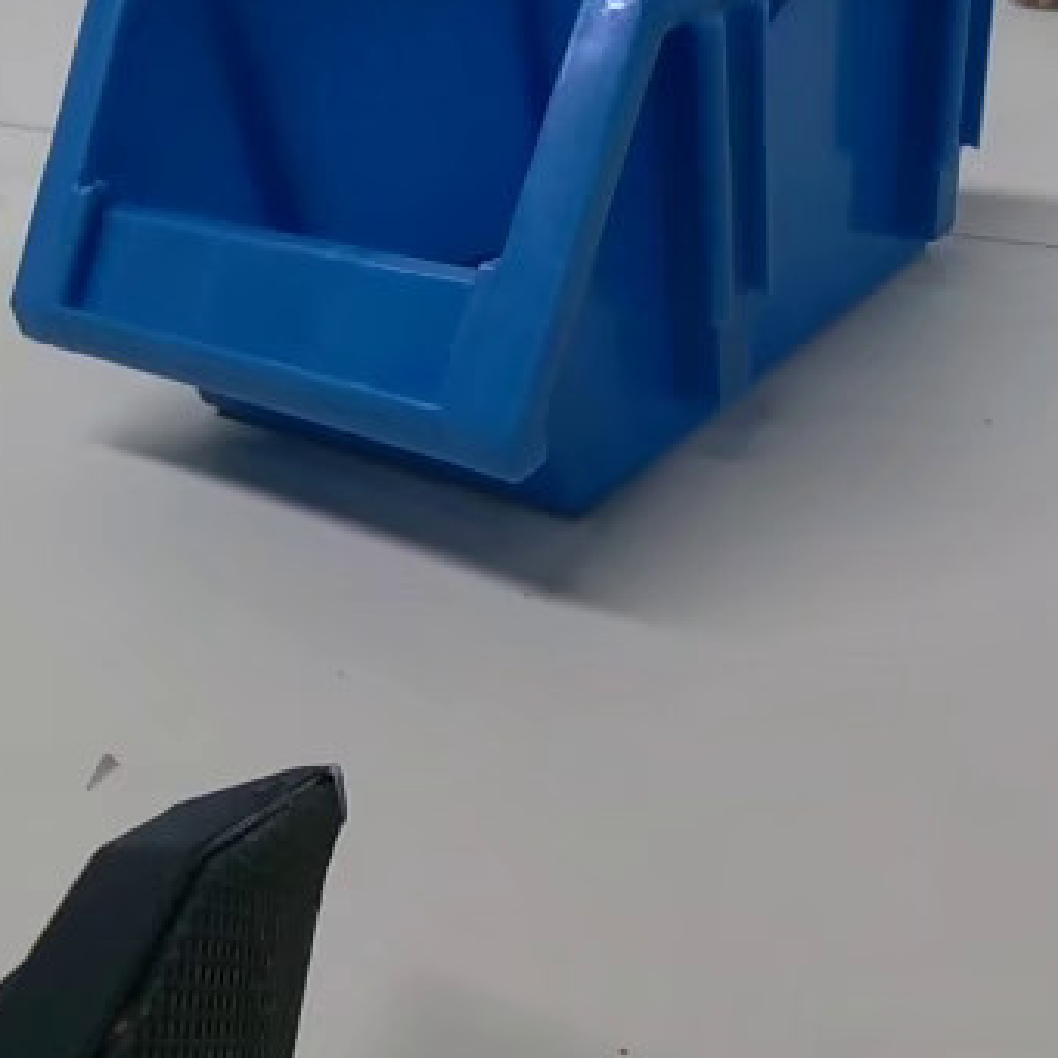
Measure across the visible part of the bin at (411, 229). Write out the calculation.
Real size ≈ 17.3 cm
Edges: (32, 229), (947, 229)
Size in pixels = 947 - 32 = 915 px
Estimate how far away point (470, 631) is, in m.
0.182
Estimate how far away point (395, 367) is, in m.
0.174
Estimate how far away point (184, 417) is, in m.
0.245
